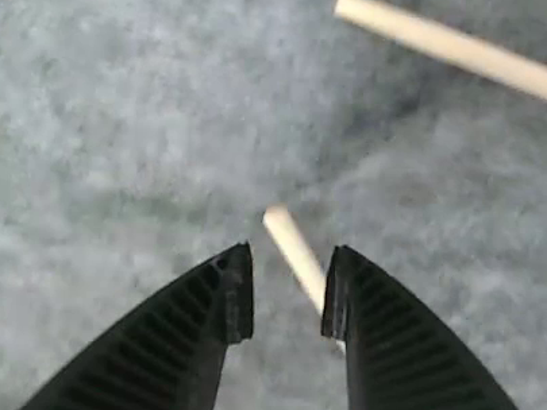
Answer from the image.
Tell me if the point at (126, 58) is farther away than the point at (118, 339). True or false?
True.
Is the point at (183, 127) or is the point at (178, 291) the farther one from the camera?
The point at (183, 127).
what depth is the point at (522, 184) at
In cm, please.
Approx. 13.5 cm.
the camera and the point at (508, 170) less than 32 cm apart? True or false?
True.
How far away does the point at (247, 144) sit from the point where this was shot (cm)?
Approx. 13.7 cm.
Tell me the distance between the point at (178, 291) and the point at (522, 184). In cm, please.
Approx. 7.9 cm.
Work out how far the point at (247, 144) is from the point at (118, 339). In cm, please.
Approx. 5.4 cm.
